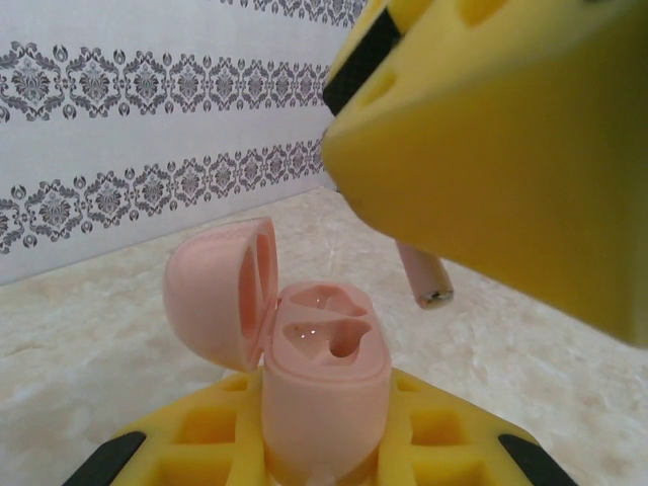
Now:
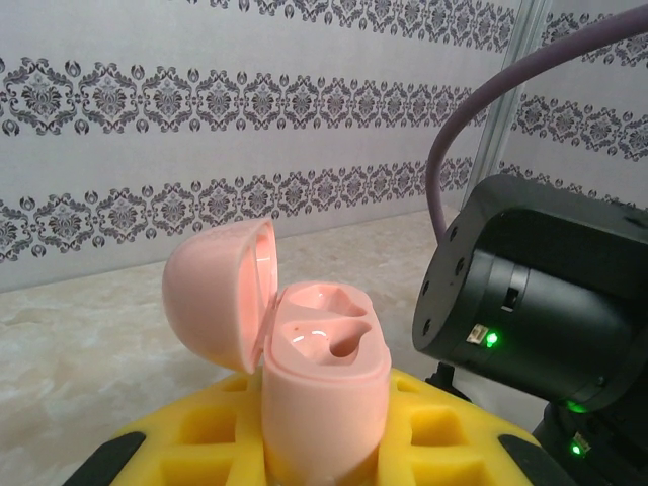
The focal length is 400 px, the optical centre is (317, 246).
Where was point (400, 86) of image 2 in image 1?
[259, 64]
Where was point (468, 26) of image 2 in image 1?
[321, 2]
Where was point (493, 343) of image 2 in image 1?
hidden
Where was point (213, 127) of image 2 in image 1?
[30, 116]
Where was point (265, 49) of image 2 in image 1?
[88, 17]
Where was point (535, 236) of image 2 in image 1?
moved
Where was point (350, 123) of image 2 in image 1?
[209, 105]
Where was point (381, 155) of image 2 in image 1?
[248, 139]
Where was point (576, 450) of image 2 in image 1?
hidden
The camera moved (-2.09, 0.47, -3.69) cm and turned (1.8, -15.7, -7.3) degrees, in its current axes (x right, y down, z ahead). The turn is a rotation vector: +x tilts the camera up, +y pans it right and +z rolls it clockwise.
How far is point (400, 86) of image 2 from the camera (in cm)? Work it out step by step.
In image 1: (259, 64)
Lens distortion: small
Corrected for the turn = (259, 64) rotated by (-1.8, 15.7, 7.3) degrees = (392, 79)
Shift in x = 392 - 400 = -8 px, too small to triangulate
Estimated depth ≈ 63.3 cm
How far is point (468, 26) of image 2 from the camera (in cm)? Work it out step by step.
In image 1: (321, 2)
Lens distortion: small
Corrected for the turn = (321, 2) rotated by (-1.8, 15.7, 7.3) degrees = (464, 16)
Shift in y = 16 - 26 = -10 px
Pixels from centre = 16 - 246 = -230 px
Depth = (focal length · move down - pixels from centre · move ahead) / shift = (400 · 0.47 - (-230) · (-3.69)) / (-10) = (188 - 848.7) / (-10) = -660.7 / (-10) = 66.1 cm
